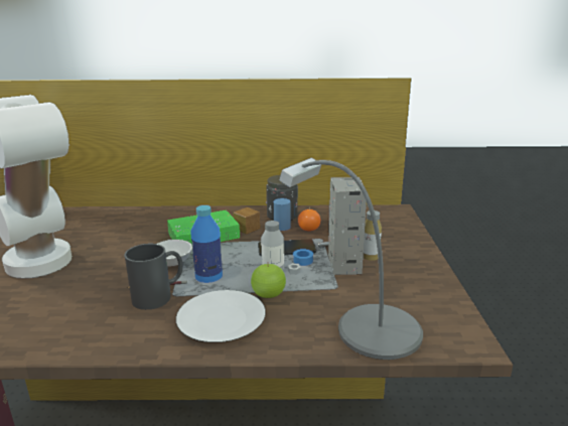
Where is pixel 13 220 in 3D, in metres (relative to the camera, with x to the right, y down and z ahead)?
(-0.576, 0.015, 1.022)

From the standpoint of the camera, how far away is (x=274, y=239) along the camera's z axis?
1.05 meters

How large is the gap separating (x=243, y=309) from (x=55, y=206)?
1.632 ft

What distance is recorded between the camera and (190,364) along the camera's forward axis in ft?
2.65

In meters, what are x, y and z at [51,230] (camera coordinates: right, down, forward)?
(-0.531, 0.039, 1.097)

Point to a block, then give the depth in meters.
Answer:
(247,220), 1.262 meters

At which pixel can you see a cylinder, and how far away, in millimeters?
[282,214], 1276 millimeters

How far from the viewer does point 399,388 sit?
202.1cm

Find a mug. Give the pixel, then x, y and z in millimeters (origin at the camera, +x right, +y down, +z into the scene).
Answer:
(150, 275), at (-259, 121, 930)

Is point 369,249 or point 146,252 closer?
point 146,252

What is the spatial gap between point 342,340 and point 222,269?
1.118 feet

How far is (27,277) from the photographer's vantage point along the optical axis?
1.07 meters

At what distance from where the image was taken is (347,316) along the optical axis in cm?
89.6

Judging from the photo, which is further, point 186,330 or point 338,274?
point 338,274

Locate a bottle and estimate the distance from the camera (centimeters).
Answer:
[206, 247], 101.3 centimeters

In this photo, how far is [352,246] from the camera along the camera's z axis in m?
1.04

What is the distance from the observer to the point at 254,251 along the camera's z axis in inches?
46.53

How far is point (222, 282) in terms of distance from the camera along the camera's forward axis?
104.7 cm

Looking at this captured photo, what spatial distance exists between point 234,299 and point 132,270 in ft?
0.68

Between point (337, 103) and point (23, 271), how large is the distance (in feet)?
3.25

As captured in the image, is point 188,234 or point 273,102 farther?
point 273,102
